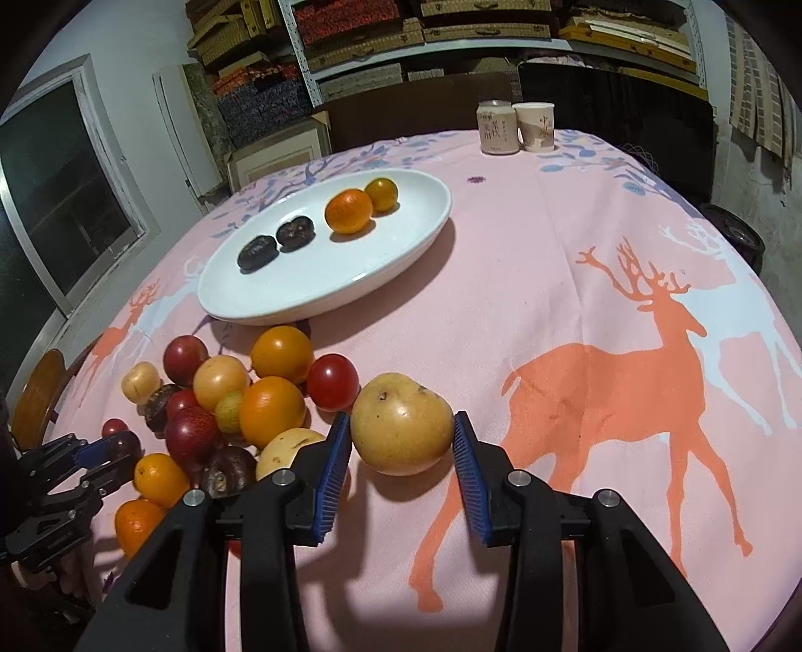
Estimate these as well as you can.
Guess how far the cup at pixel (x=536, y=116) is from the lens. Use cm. roughly 35.4 centimetres
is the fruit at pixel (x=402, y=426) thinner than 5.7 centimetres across yes
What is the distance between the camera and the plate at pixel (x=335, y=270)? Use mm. roughly 252 millimetres
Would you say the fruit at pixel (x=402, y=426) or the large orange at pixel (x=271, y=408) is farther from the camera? the large orange
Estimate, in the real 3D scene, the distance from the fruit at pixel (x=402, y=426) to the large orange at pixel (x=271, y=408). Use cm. roughly 7.5 centimetres
